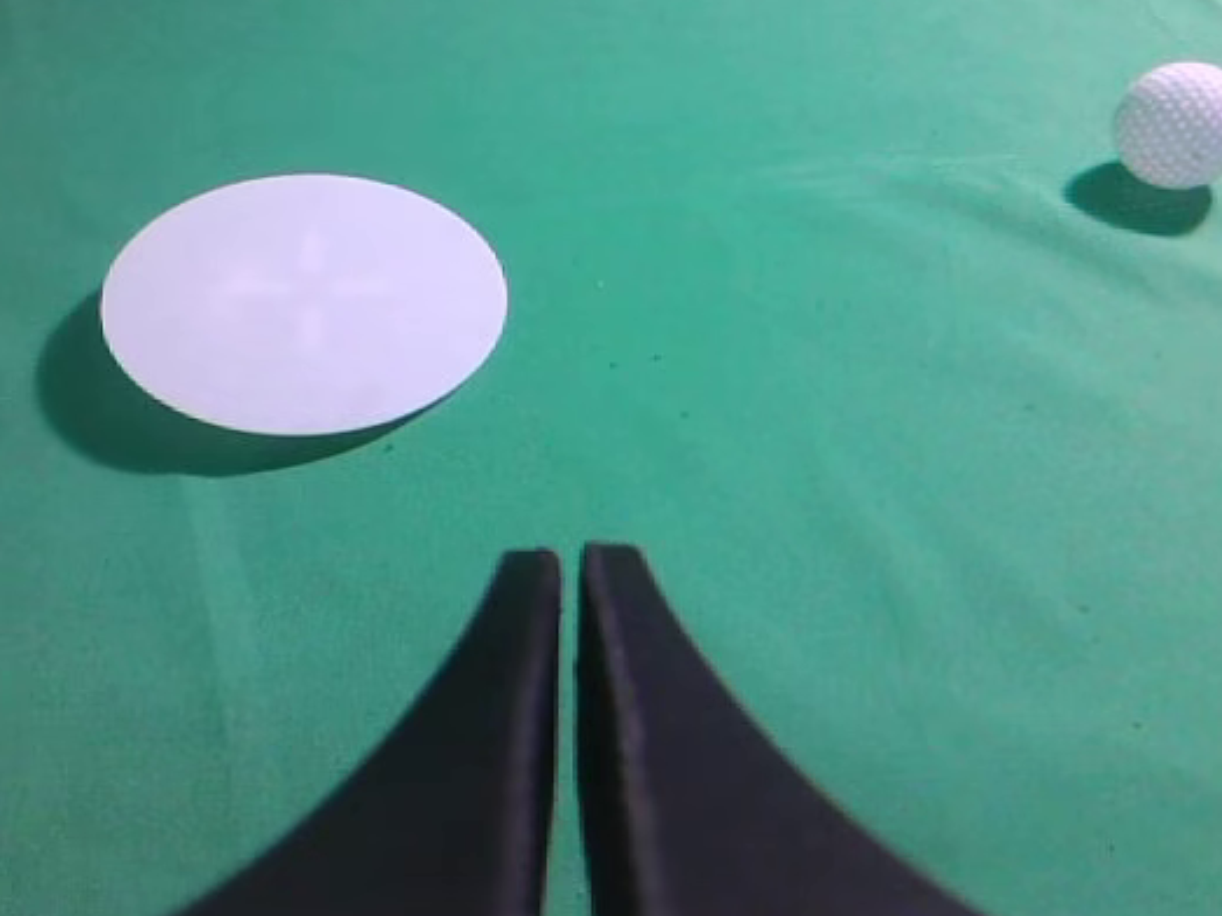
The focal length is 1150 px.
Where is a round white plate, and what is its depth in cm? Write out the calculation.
Pixel: (302, 302)
Endpoints: (101, 304), (508, 304)
Apparent span = 508 - 101 = 407 px
Actual span: about 11.9 cm
Distance = focal length * actual span / apparent span = 1150 * 11.9 / 407 = 33.6 cm
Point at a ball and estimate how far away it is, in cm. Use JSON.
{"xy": [1181, 125], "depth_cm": 35.6}
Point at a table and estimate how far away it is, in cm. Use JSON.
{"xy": [788, 349], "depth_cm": 33.0}
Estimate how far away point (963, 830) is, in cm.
22.3
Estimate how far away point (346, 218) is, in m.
0.375
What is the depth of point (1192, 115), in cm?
35.4
